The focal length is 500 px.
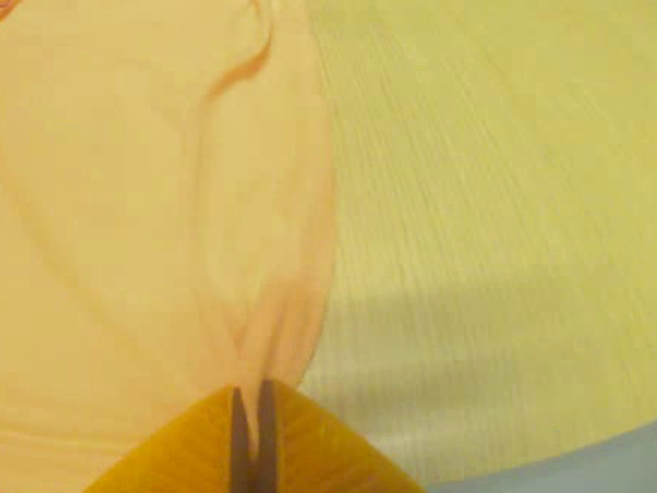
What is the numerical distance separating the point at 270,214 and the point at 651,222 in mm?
182

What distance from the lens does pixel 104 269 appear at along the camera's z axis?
7.38 inches

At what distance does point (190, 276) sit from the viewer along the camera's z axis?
0.611 feet

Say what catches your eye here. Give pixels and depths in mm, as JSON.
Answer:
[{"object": "table", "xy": [564, 133], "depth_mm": 223}, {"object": "orange polo shirt", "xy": [95, 195], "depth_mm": 208}]

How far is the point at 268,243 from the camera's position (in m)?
0.194

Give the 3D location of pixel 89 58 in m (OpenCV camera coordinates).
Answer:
(-0.157, -0.141, 0.269)

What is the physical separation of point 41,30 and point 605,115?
1.325 ft

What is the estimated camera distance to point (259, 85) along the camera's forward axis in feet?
0.810

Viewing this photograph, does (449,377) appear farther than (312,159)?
No

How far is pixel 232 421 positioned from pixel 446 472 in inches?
3.06

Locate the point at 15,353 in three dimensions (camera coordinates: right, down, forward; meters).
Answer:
(-0.124, 0.054, 0.163)

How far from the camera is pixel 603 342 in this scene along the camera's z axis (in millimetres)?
166

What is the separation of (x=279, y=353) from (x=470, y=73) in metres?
0.199

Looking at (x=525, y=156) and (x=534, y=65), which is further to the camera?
(x=534, y=65)

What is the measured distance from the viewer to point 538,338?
169 mm

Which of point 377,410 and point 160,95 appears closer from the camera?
point 377,410

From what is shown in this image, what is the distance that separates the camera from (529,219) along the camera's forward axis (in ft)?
0.648

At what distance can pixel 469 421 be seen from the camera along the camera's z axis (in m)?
0.155
